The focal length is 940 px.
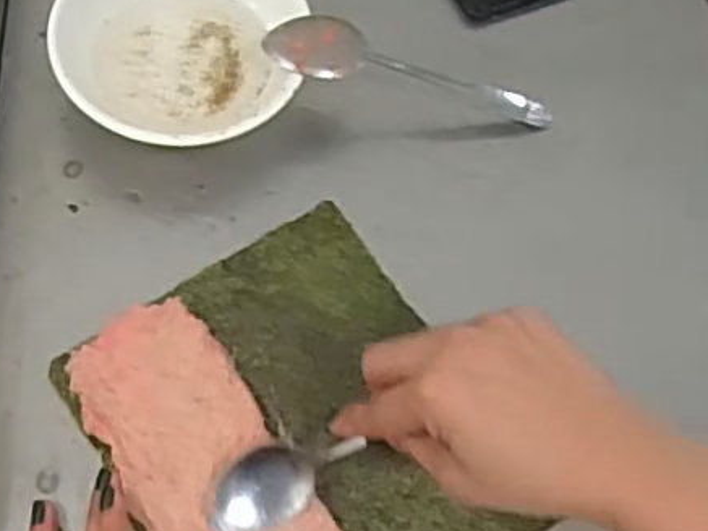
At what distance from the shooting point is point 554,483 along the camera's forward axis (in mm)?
368

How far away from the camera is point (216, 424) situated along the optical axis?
18.47 inches

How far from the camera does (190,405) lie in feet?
1.548

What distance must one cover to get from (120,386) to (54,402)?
0.036 metres

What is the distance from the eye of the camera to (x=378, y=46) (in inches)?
23.00

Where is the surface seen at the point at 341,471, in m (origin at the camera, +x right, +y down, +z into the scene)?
(-0.008, 0.103, 0.480)

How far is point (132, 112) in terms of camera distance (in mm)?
528

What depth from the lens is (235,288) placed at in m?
0.508

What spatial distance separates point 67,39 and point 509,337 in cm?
29.5

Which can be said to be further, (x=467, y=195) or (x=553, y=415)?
(x=467, y=195)

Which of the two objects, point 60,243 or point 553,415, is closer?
point 553,415

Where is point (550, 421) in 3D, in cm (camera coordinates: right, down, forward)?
(7.1, 5.8, 37.3)

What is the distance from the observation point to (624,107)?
58.2 centimetres

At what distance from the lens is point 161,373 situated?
18.72 inches

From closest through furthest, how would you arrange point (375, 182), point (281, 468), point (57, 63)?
point (281, 468), point (57, 63), point (375, 182)

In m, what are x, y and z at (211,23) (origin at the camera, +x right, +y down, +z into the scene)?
(-0.086, -0.147, 0.558)

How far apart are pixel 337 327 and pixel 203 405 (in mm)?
84

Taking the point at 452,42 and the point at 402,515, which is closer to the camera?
the point at 402,515

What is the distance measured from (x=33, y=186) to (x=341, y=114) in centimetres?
18.6

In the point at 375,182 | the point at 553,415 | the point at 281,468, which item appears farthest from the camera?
the point at 375,182

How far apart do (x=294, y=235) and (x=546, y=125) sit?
16.5cm

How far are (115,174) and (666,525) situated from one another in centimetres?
32.4

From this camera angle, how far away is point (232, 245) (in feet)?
1.700
